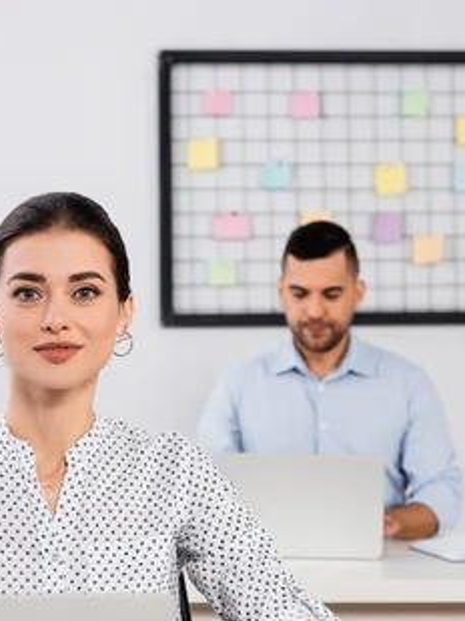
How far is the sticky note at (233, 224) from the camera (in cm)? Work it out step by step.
Opposite edges: (211, 225), (250, 225)
True size ≈ 10.2 cm
Size in pixels = 250 - 211 = 39 px
Focal length ≈ 1560 px
Distance = focal length × true size / size in pixels = 1560 × 10.2 / 39 = 408.0 cm
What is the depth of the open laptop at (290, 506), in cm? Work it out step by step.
Opposite edges: (216, 464), (382, 464)
True size ≈ 29.6 cm
Size in pixels = 382 - 216 = 166 px
Distance = focal length × true size / size in pixels = 1560 × 29.6 / 166 = 278.2 cm
